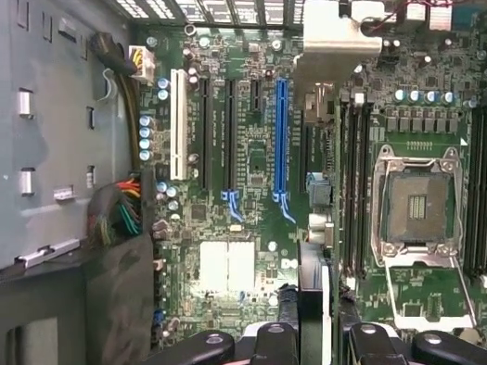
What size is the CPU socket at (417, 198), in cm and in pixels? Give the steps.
Actual span ≈ 8.7 cm
Endpoints: (416, 262), (418, 157)
Span in the image = √((418 − 416)² + (262 − 157)²) = 105 px
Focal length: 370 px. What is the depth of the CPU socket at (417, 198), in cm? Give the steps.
Distance from the camera = focal length × actual span / span in the image = 370 × 8.7 / 105 = 30.7 cm
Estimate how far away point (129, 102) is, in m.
0.28
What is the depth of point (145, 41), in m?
0.29
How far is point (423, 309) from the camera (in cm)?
31.6
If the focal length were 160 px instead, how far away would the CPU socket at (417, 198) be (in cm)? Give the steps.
Distance from the camera = focal length × actual span / span in the image = 160 × 8.7 / 105 = 13.3 cm
